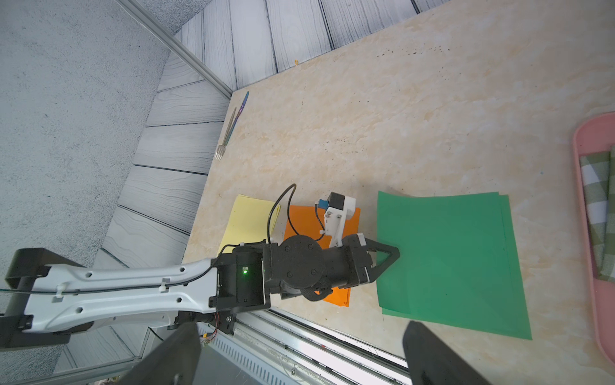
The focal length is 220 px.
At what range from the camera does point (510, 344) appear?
0.288m

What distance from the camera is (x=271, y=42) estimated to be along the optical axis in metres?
0.689

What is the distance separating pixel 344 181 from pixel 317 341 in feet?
1.025

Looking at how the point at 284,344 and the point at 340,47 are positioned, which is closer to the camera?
the point at 284,344

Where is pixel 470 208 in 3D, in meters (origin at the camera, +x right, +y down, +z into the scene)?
(0.271, 0.010, 0.349)

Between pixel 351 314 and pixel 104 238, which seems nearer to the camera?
pixel 351 314

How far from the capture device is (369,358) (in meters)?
0.376

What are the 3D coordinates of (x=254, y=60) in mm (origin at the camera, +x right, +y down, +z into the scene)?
(-175, -465, 759)

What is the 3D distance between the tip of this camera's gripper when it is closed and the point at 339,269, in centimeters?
21.6

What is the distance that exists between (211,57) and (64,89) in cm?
42.8

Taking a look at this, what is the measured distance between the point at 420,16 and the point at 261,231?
611 millimetres

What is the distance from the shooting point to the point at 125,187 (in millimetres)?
700

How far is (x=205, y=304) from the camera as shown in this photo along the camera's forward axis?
0.853 ft

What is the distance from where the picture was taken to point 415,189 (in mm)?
402

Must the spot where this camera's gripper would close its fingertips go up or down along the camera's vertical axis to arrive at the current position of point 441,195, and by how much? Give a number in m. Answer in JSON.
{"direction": "up", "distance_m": 0.061}

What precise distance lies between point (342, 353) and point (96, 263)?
0.750 m

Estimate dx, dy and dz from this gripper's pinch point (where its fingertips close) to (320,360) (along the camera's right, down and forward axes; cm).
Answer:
(3.2, 23.4, 31.8)

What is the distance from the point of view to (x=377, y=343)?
37.0 cm

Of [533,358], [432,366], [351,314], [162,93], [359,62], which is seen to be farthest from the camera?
[162,93]

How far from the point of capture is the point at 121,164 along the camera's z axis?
680mm

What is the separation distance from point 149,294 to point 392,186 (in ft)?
1.365

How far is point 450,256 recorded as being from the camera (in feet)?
1.137

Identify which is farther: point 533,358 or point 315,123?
point 315,123

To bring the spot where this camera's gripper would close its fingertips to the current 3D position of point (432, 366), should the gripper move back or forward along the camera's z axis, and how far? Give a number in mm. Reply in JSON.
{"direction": "back", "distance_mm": 22}

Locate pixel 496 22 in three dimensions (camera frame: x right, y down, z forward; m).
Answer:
(0.360, -0.311, 0.403)

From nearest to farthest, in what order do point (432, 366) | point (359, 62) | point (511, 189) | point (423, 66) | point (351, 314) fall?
point (432, 366), point (511, 189), point (351, 314), point (423, 66), point (359, 62)

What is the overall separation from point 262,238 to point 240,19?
62.1cm
